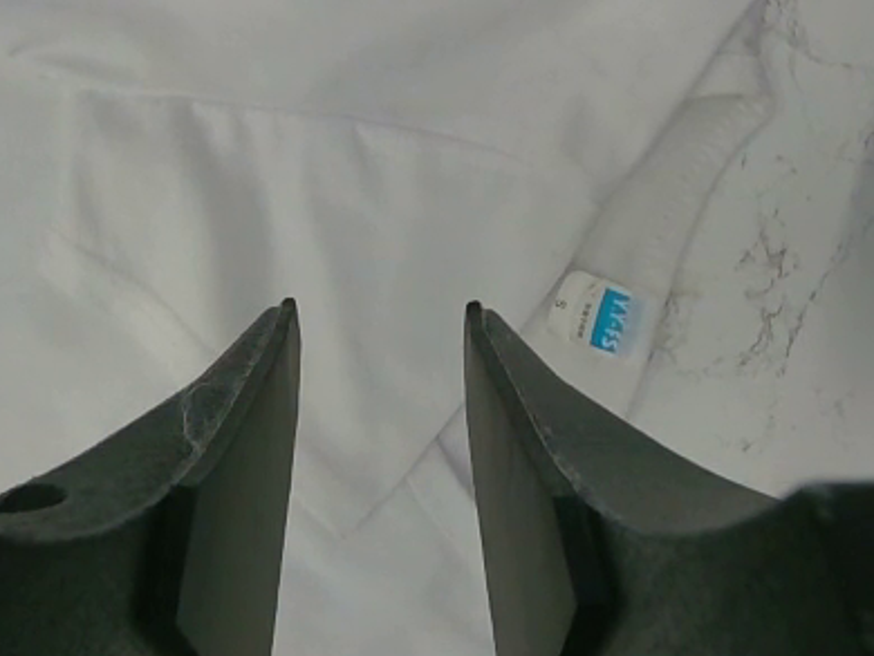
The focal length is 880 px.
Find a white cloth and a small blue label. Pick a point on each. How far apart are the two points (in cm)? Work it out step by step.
White cloth: at (52, 88), depth ≈ 30.2 cm
Small blue label: at (615, 319), depth ≈ 29.9 cm
Offset in the image plane ≈ 20.9 cm
Depth offset = 30.2 - 29.9 = 0.3 cm
Distance = √(offset in the image plane² + depth offset²) = √(20.9² + 0.3²) = 20.9 cm
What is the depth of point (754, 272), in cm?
30.3
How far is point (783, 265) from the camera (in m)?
0.303
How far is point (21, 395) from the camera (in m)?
0.298
